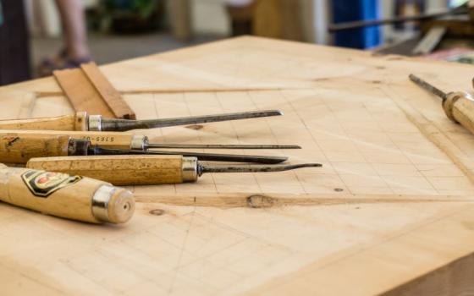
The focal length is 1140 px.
is the colorful logo sticker at [46, 182] further away than 200 cm from cam
Options: No | Yes
No
From the woodworking tool at [143, 167], how far is the colorful logo sticker at [46, 182]?
Options: 8.3 cm | 16.6 cm
8.3 cm
Tell me the distance from the viewpoint to the chisel blade at [195, 155].
Options: 93.2 cm | 45.6 cm | 65.2 cm | 31.9 cm
93.2 cm
What's the distance from my viewpoint to the woodworking tool at [143, 167]?
Options: 89.2 cm | 42.8 cm
89.2 cm
Find the distance between pixel [135, 171] and the camera.
Options: 158.3 cm | 281.3 cm | 89.1 cm
89.1 cm
Identify the one closer to the camera: pixel [348, 232] or pixel [408, 126].
Options: pixel [408, 126] | pixel [348, 232]
pixel [348, 232]
distance from camera to the metal ferrule at [102, 202]?
Options: 159.5 cm | 81.2 cm
81.2 cm
